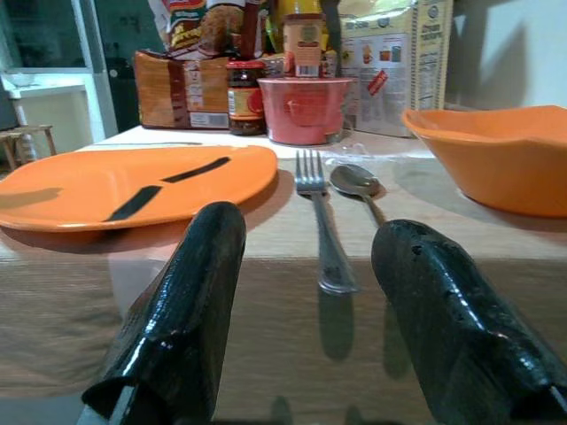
(1) Is the surface at (380,248) more in the foreground than the surface at (340,351)?
Solution: Yes.
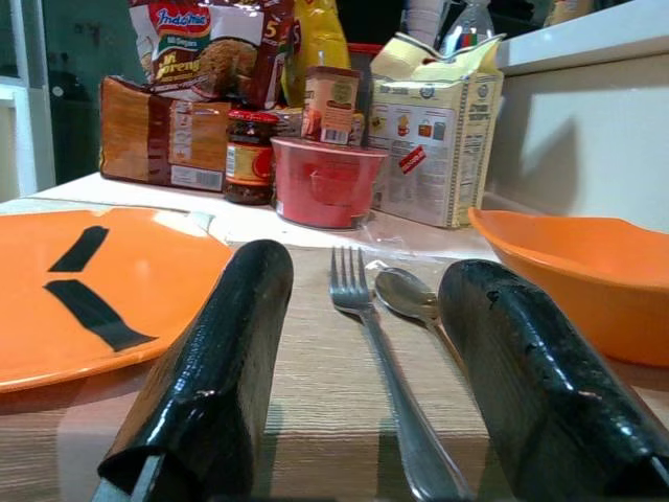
(2) Is the surface at (404,186) more in the foreground than the surface at (444,451)?
Solution: No.
